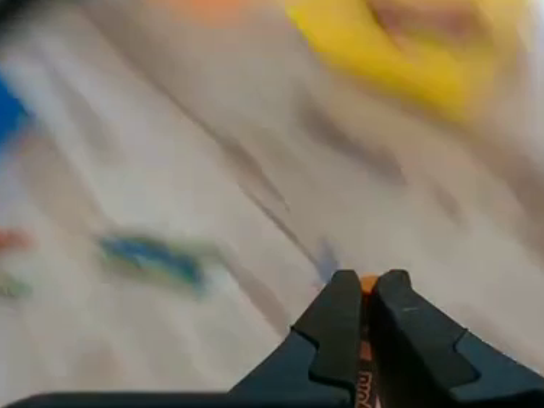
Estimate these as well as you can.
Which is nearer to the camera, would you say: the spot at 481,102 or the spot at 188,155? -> The spot at 481,102.
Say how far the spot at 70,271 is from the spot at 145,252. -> 6.2 cm.
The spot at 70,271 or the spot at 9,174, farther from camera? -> The spot at 9,174.
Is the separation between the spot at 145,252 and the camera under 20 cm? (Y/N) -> N.
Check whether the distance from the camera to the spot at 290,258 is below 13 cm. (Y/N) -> N.
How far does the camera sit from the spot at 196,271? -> 31.8 cm.
